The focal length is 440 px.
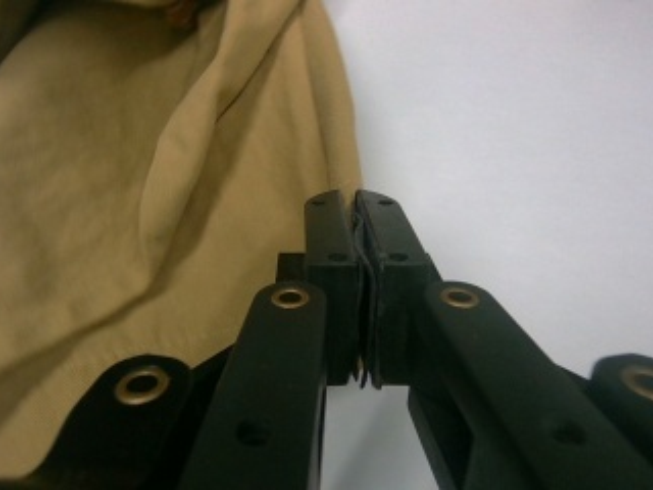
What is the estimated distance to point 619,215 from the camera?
0.140 metres

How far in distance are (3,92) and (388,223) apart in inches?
4.90

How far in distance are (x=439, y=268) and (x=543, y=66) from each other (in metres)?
0.094

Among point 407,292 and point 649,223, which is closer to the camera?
point 407,292

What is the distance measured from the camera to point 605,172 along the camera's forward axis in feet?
0.480

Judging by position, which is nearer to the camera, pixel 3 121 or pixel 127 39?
pixel 3 121

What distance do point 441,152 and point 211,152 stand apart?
0.075 m

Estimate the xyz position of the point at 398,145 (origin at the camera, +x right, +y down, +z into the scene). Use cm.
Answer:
(2.4, -3.3, 14.7)

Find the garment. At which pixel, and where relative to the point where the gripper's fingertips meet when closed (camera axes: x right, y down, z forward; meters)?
[88,254], offset (-0.072, 0.000, 0.007)

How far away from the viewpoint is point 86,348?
108 millimetres

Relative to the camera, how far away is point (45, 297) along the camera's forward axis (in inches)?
4.38

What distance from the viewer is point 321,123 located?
0.450 feet

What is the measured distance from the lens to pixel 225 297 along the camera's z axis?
0.113 metres

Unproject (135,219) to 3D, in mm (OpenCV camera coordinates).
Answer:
(-55, -7, 125)

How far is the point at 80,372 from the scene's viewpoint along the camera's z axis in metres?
0.104

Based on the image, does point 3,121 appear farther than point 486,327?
Yes

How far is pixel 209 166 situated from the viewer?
0.136 m
